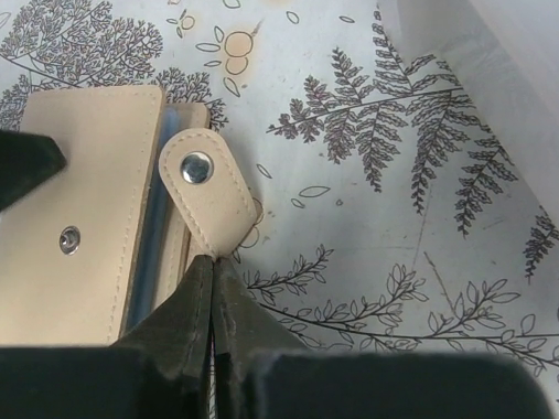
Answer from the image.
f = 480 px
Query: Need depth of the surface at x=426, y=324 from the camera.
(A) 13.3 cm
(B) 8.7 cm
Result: A
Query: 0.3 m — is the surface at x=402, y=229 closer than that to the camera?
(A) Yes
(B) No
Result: A
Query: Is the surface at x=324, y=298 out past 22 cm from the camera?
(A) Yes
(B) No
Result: B
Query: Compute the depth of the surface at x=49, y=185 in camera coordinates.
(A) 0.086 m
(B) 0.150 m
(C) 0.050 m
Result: B
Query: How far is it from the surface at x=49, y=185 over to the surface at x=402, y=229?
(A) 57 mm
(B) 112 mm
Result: B
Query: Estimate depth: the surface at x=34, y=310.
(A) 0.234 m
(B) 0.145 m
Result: B
